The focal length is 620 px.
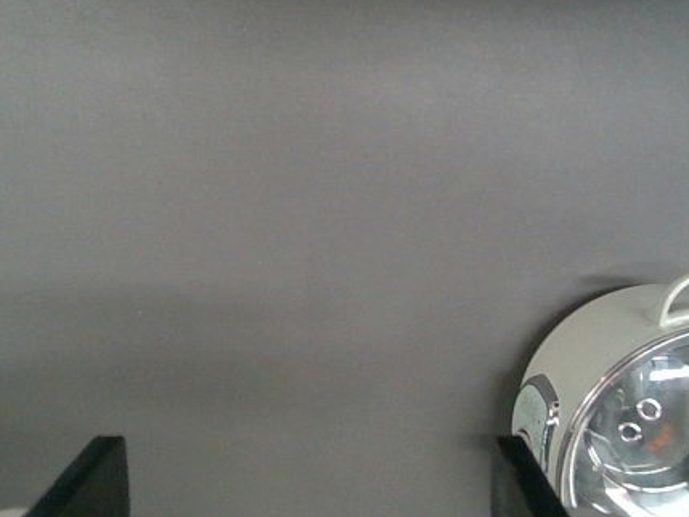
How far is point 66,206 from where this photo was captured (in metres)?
0.57

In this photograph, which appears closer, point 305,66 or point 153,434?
point 305,66

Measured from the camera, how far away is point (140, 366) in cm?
59.6

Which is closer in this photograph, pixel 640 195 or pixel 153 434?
pixel 640 195

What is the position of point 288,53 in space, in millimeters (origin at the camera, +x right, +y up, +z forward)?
(-50, 181, 541)

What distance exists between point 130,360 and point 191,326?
0.07 m

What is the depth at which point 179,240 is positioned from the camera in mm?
573

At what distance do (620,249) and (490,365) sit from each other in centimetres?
16.0

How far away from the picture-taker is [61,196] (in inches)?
22.30

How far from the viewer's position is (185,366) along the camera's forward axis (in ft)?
1.95

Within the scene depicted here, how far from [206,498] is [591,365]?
389 millimetres

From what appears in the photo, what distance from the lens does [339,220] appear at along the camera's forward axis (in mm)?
568

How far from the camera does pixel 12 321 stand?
1.933ft

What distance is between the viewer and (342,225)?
0.57 m

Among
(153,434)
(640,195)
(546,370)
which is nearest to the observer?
(546,370)

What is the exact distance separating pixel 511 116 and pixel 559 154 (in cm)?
5.6

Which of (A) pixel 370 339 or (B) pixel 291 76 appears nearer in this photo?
(B) pixel 291 76

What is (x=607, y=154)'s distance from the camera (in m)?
0.55

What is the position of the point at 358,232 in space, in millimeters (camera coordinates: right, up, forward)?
(13, 25, 569)

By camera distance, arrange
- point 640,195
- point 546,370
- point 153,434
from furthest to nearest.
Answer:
point 153,434 > point 640,195 > point 546,370

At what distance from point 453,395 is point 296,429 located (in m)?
0.15

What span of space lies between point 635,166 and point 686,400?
0.685ft

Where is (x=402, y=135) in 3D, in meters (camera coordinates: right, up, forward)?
(0.051, 0.110, 0.553)
